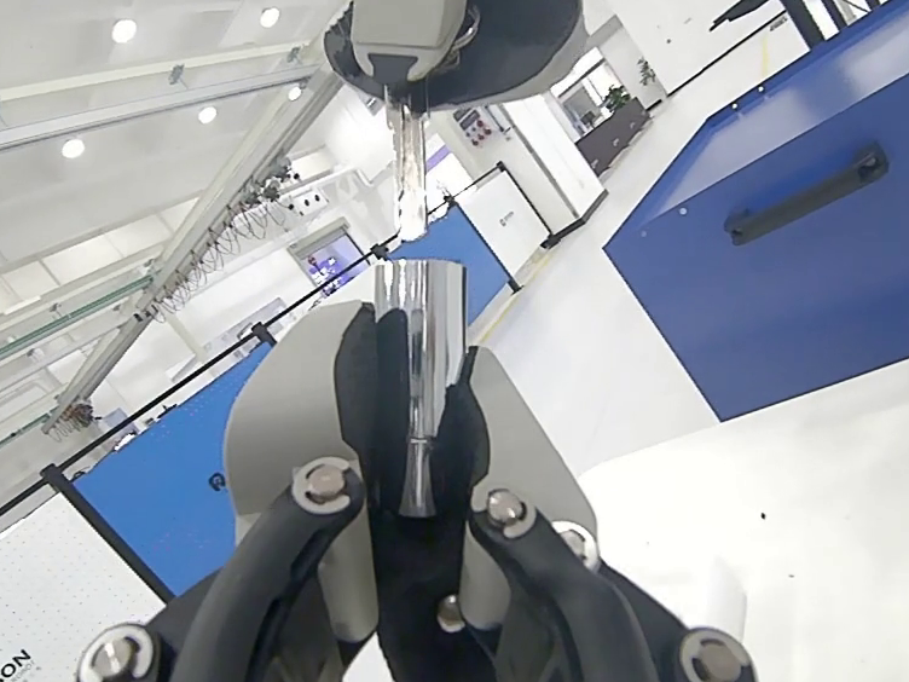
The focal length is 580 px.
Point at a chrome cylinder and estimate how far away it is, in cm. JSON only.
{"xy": [426, 293], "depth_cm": 11.8}
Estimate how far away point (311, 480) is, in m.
0.088
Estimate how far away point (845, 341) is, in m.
0.576
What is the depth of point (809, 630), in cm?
35.6
